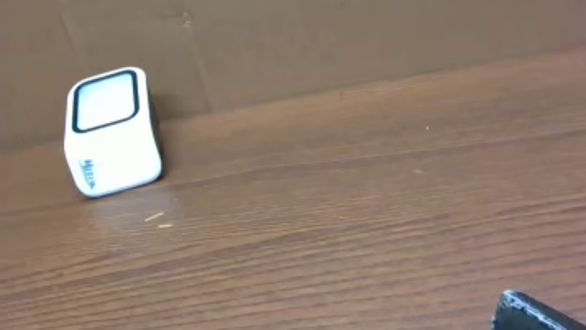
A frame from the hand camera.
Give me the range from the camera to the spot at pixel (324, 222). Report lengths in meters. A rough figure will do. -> Estimated at 0.43 meters.
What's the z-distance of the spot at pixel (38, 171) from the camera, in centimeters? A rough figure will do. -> Its depth is about 61 centimeters.
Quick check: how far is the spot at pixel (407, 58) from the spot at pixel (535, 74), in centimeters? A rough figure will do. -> It comes to 13 centimeters.
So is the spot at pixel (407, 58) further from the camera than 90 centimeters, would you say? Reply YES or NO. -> NO
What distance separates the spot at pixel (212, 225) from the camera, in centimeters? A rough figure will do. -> Around 45 centimeters.
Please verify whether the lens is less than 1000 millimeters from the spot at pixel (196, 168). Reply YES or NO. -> YES
